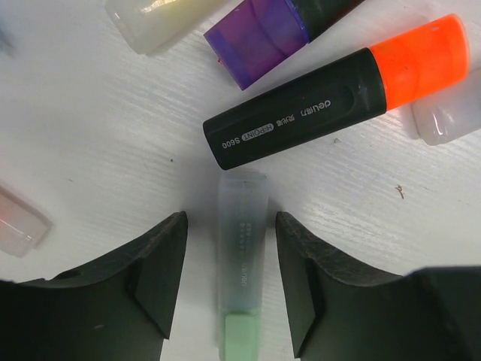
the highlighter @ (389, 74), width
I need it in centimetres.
Just about 2.6 centimetres.

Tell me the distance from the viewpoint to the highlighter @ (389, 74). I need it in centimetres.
Depth: 10.9 centimetres.

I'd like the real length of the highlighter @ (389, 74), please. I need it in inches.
Best guess, 4.1 inches.

